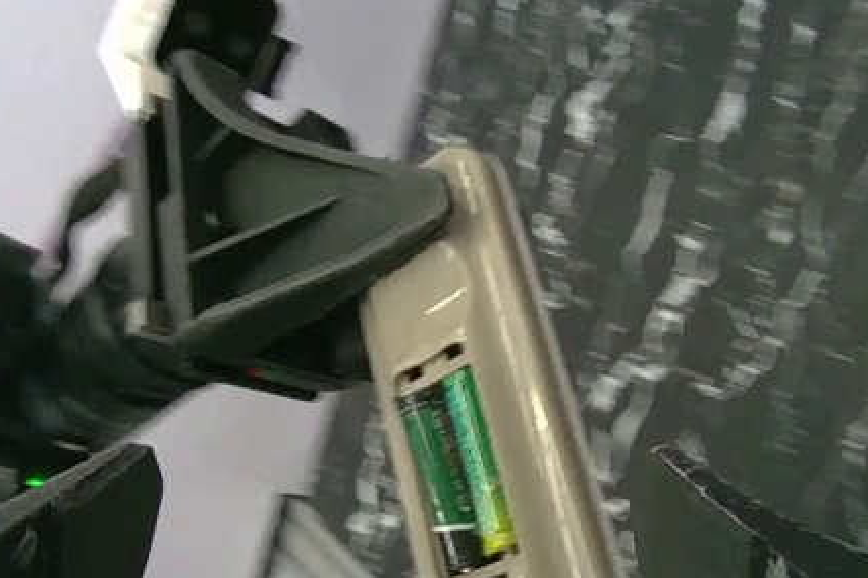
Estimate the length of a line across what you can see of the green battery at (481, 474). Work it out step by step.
Actual span ≈ 4.2 cm
Endpoints: (456, 373), (501, 552)
Apparent span = √((501 - 456)² + (552 - 373)²) = 185 px
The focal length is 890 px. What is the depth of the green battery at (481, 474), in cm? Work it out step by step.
Depth = focal length × actual span / apparent span = 890 × 4.2 / 185 = 20.2 cm
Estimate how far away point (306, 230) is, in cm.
23.4
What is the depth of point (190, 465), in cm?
78.2
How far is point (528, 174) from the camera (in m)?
0.614
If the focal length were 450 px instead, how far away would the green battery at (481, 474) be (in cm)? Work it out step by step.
Depth = focal length × actual span / apparent span = 450 × 4.2 / 185 = 10.2 cm
